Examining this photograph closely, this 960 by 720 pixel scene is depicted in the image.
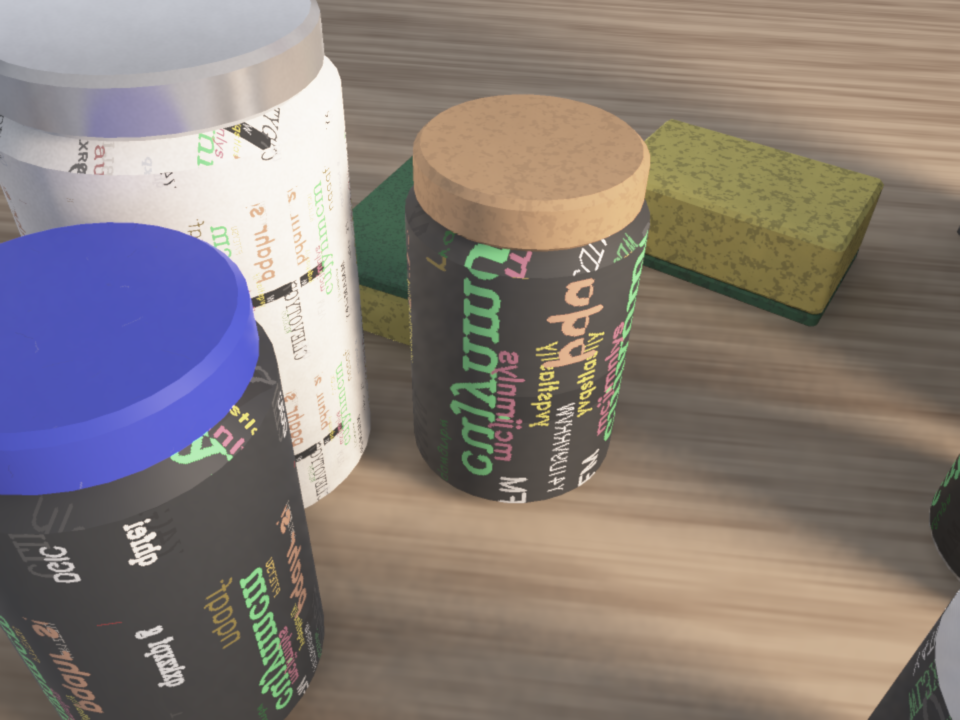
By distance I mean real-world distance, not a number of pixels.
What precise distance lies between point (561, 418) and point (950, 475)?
12.7cm

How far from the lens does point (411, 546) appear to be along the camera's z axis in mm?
270

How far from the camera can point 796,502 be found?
0.940 feet

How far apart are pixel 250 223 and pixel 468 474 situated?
11.2cm

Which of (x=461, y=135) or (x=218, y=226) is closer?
(x=218, y=226)

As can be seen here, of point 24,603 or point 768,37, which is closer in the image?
point 24,603

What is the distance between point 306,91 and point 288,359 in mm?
71

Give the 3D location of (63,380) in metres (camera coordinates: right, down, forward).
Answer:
(-0.071, 0.004, 0.144)

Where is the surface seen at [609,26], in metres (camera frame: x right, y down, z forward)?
(0.094, -0.243, 0.615)

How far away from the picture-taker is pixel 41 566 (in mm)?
151

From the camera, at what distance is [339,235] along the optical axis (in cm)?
23.1

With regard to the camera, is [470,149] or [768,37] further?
[768,37]

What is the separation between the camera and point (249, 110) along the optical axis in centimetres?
18.9

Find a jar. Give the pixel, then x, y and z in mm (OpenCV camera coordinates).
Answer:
(522,290), at (11, -18, 219)

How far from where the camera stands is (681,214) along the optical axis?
36.2 centimetres

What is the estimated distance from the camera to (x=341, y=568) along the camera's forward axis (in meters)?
0.263

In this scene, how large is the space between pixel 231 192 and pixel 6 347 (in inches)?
2.46

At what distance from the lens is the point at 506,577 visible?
0.859 feet
